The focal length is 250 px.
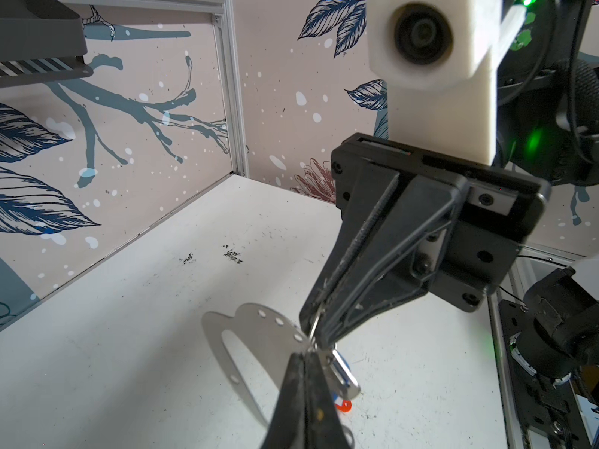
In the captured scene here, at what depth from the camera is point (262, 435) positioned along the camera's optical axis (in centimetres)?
31.3

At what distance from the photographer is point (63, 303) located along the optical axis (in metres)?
0.444

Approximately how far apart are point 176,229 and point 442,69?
62.1 cm

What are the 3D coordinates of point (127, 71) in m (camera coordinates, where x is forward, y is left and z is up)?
(0.504, 0.344, 0.287)

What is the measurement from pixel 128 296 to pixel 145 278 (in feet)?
0.129

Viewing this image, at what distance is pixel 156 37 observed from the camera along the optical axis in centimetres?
52.8

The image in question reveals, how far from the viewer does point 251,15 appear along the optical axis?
605mm

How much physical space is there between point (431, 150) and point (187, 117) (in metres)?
0.670

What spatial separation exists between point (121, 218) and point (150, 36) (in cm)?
36.7

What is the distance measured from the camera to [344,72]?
57.1 cm

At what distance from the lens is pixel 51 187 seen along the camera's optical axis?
1.477 feet

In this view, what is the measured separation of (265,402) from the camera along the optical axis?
0.339 m

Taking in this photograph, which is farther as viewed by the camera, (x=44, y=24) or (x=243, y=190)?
(x=243, y=190)

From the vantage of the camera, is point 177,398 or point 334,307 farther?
point 177,398

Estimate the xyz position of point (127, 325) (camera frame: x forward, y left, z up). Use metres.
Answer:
(0.416, 0.279, -0.152)

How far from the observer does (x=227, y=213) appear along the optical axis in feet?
2.152

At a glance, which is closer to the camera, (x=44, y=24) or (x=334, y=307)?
(x=334, y=307)

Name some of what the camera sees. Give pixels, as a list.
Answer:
- keyring (271, 361)
